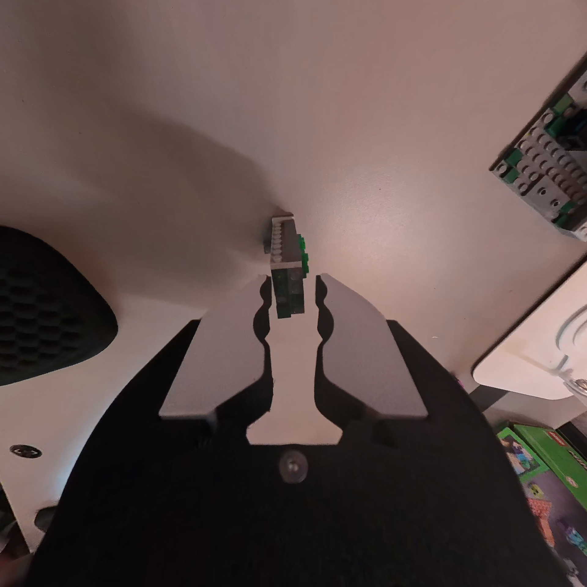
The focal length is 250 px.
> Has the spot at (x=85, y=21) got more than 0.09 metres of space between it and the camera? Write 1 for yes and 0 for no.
1
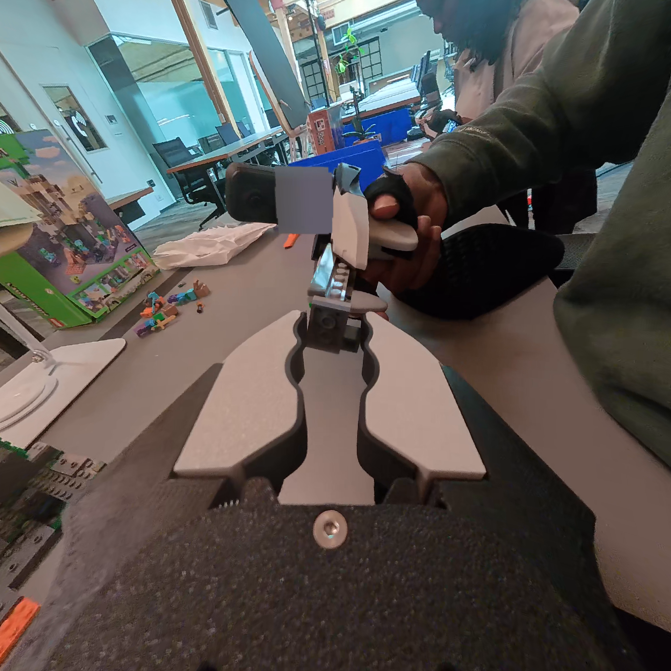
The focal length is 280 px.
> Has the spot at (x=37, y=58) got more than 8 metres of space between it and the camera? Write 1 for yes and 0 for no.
0
